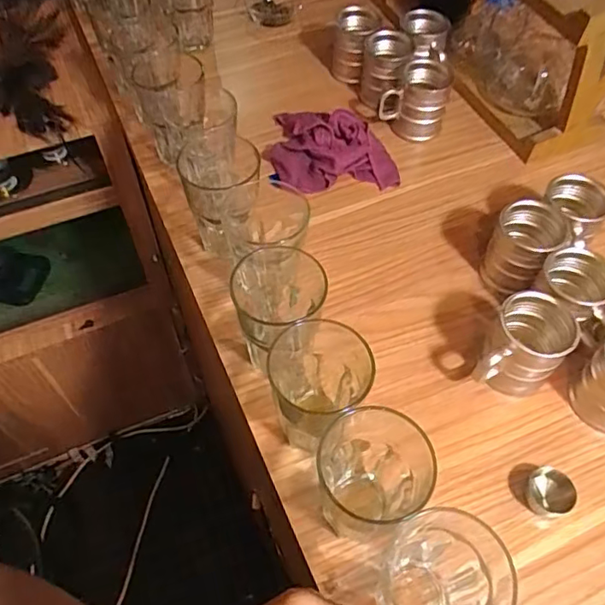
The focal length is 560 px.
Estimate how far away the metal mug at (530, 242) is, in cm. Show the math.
Opposite edges: (553, 206), (485, 285)
True size ~ 12.0 cm
Size in the image = sqrt((553 - 485)**2 + (285 - 206)**2) = 104 px
Depth = focal length * true size / size in the image = 560 * 12.0 / 104 = 64.6 cm
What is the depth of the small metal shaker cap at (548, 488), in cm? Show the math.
Opposite edges: (524, 492), (577, 492)
True size ~ 4.8 cm
Size in the image = 577 - 524 = 53 px
Depth = focal length * true size / size in the image = 560 * 4.8 / 53 = 50.7 cm
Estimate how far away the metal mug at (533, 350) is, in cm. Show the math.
Opposite edges: (553, 297), (504, 394)
True size ~ 11.0 cm
Size in the image = sqrt((553 - 504)**2 + (394 - 297)**2) = 109 px
Depth = focal length * true size / size in the image = 560 * 11.0 / 109 = 56.5 cm
